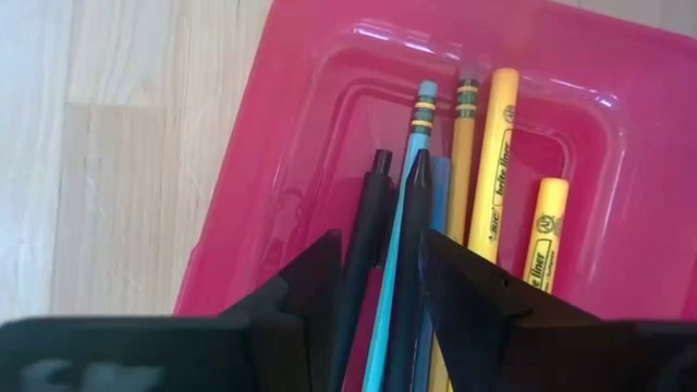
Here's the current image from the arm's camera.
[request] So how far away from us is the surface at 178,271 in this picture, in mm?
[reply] Its depth is about 137 millimeters.
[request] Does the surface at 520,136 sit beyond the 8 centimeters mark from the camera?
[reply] Yep
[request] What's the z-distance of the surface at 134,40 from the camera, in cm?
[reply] The depth is 14.4 centimeters.
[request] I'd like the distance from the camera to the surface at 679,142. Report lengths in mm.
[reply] The depth is 136 millimeters.
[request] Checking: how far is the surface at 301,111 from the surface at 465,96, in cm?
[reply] About 6.3 centimeters, straight-line.
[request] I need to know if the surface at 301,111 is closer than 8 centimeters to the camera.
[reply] Nope
